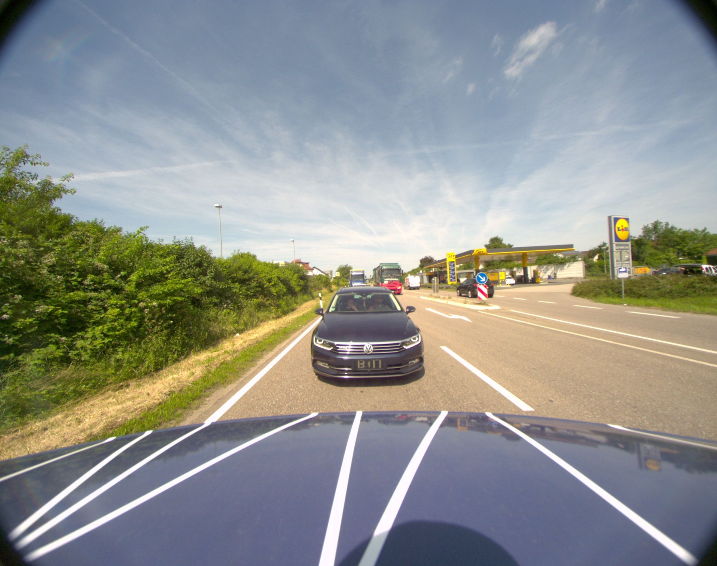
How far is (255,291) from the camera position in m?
14.4

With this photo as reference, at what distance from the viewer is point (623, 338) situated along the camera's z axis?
21.8 feet

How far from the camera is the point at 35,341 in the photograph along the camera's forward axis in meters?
5.03

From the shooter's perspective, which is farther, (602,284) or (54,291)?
(602,284)

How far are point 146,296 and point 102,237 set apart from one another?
311cm

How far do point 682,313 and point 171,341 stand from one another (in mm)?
18442

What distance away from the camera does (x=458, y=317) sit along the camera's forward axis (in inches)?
435

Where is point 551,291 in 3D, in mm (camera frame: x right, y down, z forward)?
(19718, 542, 25846)

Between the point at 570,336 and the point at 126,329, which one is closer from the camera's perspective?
the point at 126,329

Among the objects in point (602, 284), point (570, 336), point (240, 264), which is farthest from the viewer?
point (602, 284)

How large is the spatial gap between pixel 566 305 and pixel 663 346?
10056 mm

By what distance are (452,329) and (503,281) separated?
34.9 m

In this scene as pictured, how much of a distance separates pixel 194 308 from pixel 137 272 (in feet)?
11.1

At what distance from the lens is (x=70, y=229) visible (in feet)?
24.5

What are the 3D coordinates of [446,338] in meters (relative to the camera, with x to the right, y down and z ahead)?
(2.47, 1.51, 7.20)

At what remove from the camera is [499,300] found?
1903 cm

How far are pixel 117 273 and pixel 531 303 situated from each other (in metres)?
19.8

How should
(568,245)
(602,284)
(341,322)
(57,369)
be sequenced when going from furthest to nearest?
(568,245)
(602,284)
(57,369)
(341,322)

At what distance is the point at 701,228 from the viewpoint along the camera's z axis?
62325mm

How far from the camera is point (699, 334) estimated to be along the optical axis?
6855 millimetres

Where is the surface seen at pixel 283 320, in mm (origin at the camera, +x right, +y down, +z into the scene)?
(-4092, 1859, 13438)

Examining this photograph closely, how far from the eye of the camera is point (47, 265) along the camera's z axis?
5654mm

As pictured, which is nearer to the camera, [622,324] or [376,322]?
[376,322]
